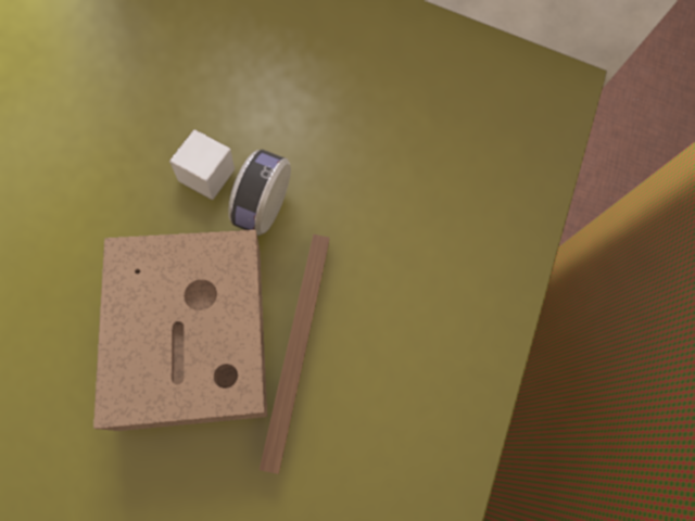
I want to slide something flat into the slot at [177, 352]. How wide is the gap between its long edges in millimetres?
~11 mm.
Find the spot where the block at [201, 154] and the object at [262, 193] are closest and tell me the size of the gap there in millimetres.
~33 mm.
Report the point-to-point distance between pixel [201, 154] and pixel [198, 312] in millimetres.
~176 mm.
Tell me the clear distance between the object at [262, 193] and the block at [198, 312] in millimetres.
~6 mm.
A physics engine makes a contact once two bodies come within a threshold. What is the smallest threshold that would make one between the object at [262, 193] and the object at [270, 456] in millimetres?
~48 mm.
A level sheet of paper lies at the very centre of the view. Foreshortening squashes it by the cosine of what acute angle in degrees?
~20°.
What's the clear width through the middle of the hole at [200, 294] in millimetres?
~30 mm.
